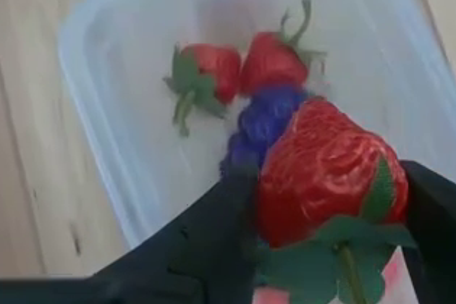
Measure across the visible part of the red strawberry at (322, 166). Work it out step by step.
Real size ~ 2.7 cm
Edges: (259, 180), (394, 152)
Size in pixels = sqrt((394 - 259)**2 + (180 - 152)**2) = 138 px
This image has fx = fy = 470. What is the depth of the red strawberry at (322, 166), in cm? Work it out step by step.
Depth = focal length * real size / size in pixels = 470 * 2.7 / 138 = 9.2 cm
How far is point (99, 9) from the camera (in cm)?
15.7
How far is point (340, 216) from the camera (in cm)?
8.6
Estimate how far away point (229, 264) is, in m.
0.07
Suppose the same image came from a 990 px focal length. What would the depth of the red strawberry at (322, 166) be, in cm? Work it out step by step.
Depth = focal length * real size / size in pixels = 990 * 2.7 / 138 = 19.4 cm
